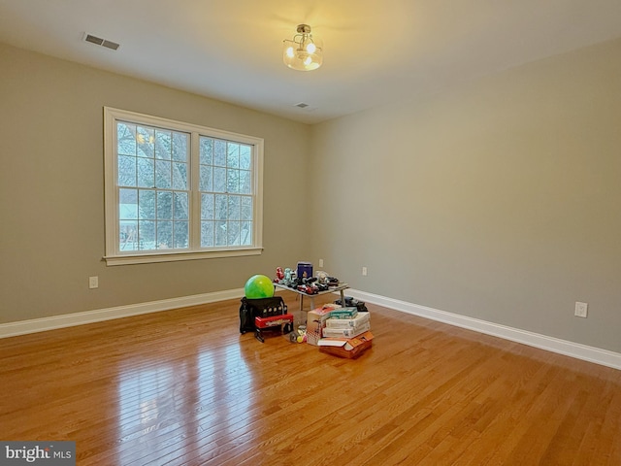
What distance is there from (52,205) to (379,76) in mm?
3616

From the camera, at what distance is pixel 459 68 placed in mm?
3203

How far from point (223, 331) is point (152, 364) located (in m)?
0.83

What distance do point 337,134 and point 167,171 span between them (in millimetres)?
2511

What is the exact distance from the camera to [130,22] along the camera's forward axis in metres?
2.56

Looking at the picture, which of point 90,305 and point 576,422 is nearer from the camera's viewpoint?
point 576,422

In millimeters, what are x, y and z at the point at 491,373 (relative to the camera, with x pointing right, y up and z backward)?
(1424, -1103, -2523)

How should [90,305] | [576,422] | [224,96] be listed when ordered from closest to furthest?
[576,422], [90,305], [224,96]

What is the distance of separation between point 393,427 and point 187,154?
3737 mm

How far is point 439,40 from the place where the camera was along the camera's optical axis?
106 inches

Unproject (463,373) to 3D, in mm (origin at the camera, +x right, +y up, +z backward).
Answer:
(1199, -1100, -2516)

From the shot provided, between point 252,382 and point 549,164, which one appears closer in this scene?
point 252,382

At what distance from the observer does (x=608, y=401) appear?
2162 millimetres

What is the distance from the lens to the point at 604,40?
266 centimetres

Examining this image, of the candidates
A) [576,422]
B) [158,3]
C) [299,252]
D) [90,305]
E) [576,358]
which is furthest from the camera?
[299,252]

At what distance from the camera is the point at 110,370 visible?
7.96ft

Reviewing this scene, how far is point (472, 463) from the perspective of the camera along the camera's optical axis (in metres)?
1.58

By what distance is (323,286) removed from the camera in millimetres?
3303

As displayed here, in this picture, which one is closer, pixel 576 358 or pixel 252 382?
pixel 252 382

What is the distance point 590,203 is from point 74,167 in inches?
193

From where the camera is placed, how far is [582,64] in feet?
9.15

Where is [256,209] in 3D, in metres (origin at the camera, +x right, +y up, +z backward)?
(-0.81, 0.36, -4.82)

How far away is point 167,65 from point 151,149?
1.02 meters
